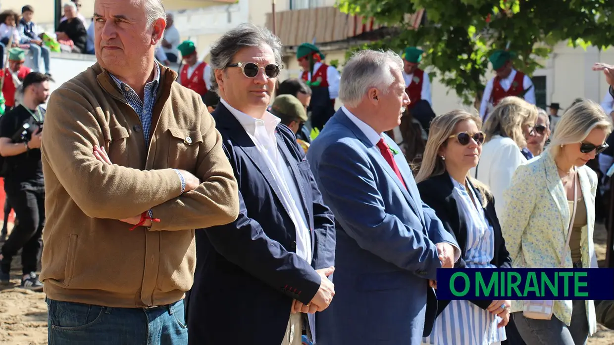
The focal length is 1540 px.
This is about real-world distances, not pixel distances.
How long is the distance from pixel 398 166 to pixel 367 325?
39.0 inches

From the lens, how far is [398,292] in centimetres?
721

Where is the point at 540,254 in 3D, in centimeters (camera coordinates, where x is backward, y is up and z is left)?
(-920, -49, -140)

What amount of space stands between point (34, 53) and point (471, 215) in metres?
21.1

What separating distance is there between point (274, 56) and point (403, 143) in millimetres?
13154

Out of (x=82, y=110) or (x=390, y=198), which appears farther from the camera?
(x=390, y=198)

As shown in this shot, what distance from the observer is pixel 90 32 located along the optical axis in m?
35.0

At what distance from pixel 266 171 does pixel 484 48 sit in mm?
24107

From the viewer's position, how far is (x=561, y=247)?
30.1ft

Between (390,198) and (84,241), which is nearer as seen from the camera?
(84,241)

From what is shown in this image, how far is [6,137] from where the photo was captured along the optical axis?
15.2 m

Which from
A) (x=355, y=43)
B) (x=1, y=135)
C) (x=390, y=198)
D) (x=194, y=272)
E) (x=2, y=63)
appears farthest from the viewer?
(x=355, y=43)

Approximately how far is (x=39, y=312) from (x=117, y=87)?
9.43 metres

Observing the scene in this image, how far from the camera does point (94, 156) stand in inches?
195

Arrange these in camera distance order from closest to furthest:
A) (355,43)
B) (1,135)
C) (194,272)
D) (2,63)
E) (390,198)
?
1. (194,272)
2. (390,198)
3. (1,135)
4. (2,63)
5. (355,43)

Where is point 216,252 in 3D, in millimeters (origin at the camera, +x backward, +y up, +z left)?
(-6258, -328, 368)

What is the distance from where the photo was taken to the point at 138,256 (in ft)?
16.5

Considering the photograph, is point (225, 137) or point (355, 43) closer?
point (225, 137)

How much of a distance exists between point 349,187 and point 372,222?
247 mm

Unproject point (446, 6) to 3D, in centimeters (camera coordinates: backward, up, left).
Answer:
(-2408, 261, -219)

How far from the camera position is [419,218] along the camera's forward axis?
7.47 metres

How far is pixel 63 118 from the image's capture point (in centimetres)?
502

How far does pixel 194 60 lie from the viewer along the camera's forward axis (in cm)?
2386
